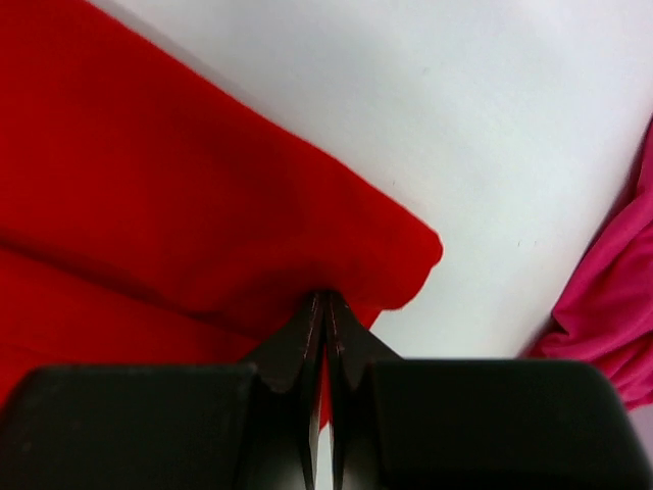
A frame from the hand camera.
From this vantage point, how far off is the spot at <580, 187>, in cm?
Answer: From the lens, the spot at <580, 187> is about 20.0 centimetres away.
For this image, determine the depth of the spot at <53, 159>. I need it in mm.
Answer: Along the camera's viewing axis, the spot at <53, 159> is 96 millimetres out.
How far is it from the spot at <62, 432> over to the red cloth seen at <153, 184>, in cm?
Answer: The real-world distance between the spot at <62, 432> and the red cloth seen at <153, 184> is approximately 8.8 centimetres.
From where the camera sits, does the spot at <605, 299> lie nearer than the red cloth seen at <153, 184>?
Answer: no
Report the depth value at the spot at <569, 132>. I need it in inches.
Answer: The range from the camera to the spot at <569, 132> is 7.0 inches.
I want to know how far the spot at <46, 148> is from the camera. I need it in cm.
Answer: From the lens, the spot at <46, 148> is about 9.5 centimetres away.
